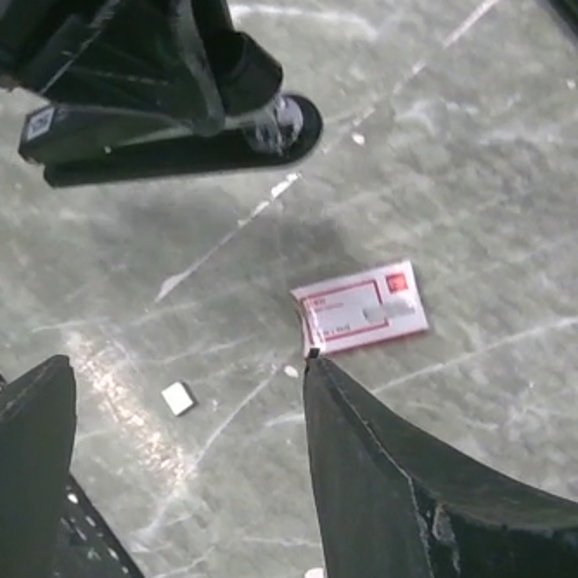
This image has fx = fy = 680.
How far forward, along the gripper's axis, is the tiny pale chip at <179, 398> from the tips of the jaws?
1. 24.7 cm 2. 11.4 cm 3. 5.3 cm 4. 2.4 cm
2. 11.4 cm
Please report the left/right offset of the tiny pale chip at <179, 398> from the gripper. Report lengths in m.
Left by 0.014 m.
